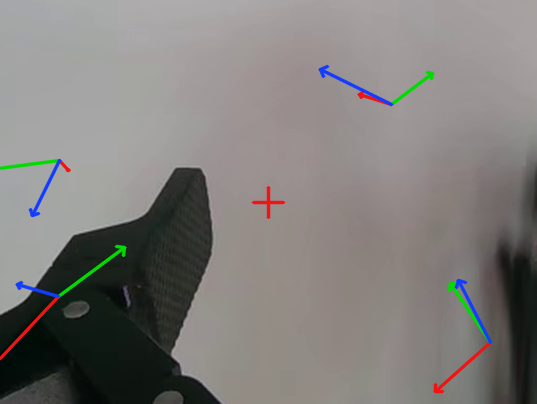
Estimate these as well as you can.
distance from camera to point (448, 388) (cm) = 26.6
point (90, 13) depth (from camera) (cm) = 25.6
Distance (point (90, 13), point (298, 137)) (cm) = 8.6
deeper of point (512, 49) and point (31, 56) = point (512, 49)
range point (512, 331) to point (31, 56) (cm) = 20.8
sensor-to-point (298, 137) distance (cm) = 26.6
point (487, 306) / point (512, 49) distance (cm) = 11.2
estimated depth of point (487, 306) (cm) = 27.4
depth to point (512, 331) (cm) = 27.5
